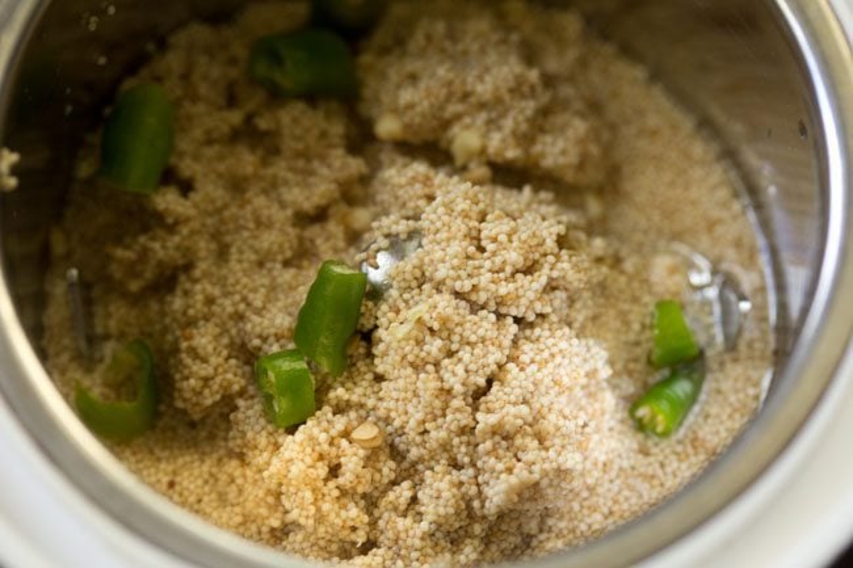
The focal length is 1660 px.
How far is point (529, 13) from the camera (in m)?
0.279
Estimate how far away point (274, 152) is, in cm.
26.4
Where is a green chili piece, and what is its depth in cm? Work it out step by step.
Location: (331, 315)
Edge pixels: (319, 366), (343, 263)
Apparent span = sqrt((343 - 319)^2 + (366 - 263)^2) = 106 px
Real span: about 1.5 cm
Depth = focal length * real span / apparent span = 1660 * 1.5 / 106 = 23.5 cm
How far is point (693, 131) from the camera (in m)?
0.279
